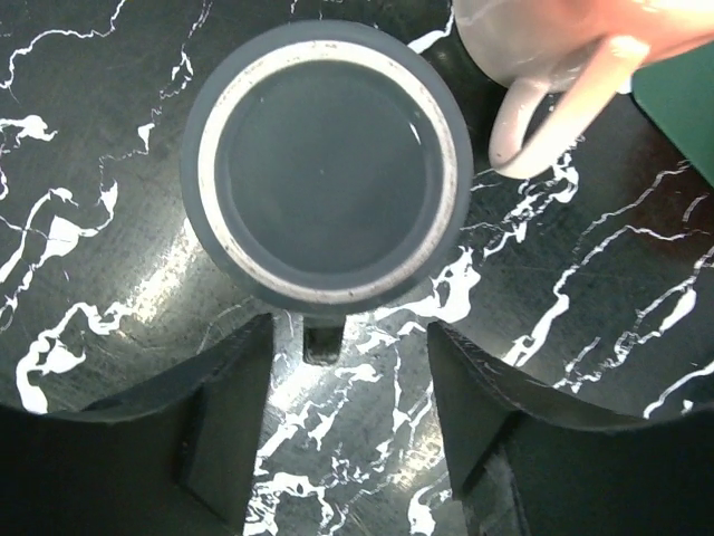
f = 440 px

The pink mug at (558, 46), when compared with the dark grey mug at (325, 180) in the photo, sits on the right.
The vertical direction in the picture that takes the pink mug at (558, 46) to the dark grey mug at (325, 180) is down.
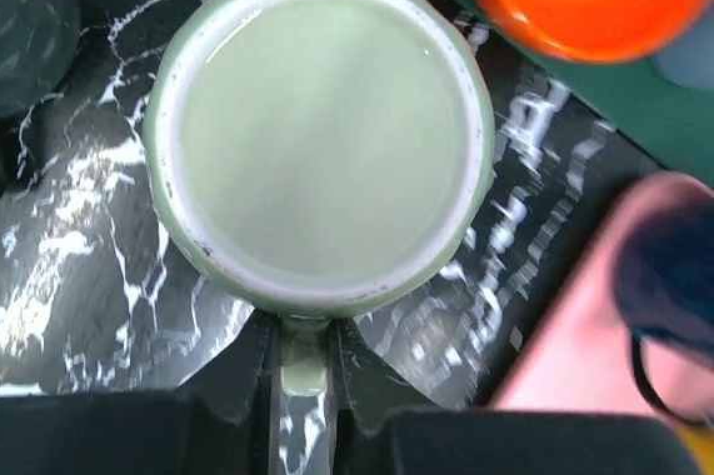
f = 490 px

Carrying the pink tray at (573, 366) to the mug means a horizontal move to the left in the frame.
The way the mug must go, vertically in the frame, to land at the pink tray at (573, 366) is down.
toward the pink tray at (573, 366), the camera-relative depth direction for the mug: farther
